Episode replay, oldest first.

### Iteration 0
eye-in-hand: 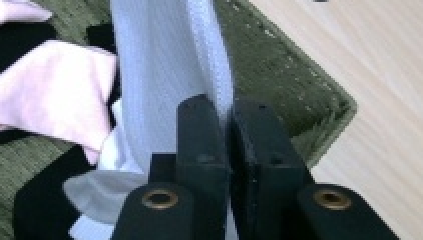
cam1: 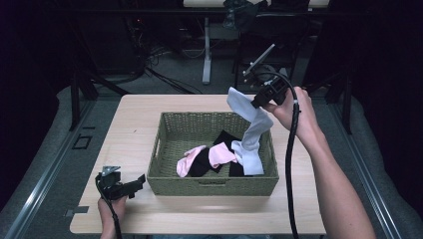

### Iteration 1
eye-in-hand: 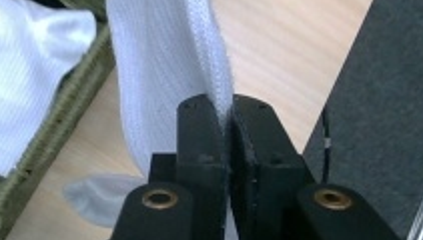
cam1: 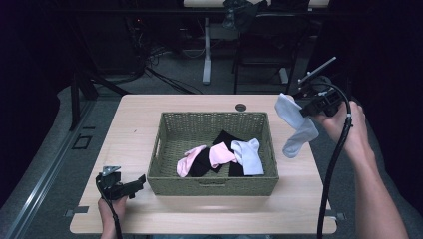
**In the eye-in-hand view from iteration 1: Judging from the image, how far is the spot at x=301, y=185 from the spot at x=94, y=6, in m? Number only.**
0.315

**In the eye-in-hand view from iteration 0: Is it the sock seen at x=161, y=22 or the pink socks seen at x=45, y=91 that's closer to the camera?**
sock

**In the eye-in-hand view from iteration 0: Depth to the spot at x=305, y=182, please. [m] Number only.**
0.081

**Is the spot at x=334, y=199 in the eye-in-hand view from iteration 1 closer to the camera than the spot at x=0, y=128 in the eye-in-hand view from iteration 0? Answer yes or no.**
yes

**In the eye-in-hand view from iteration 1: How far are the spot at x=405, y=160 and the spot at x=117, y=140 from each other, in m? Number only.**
0.972

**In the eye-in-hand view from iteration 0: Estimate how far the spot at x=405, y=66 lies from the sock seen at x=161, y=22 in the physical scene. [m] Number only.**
0.381

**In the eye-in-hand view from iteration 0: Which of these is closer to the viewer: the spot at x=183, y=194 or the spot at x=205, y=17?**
spot at x=183, y=194

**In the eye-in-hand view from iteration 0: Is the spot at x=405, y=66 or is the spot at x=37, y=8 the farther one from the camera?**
spot at x=405, y=66

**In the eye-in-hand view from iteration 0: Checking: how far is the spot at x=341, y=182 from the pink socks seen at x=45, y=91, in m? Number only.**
0.280

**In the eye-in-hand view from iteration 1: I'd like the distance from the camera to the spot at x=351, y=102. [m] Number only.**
1.116

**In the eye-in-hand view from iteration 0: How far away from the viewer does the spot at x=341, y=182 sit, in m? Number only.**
0.420

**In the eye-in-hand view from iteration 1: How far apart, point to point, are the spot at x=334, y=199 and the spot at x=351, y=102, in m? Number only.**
1.093

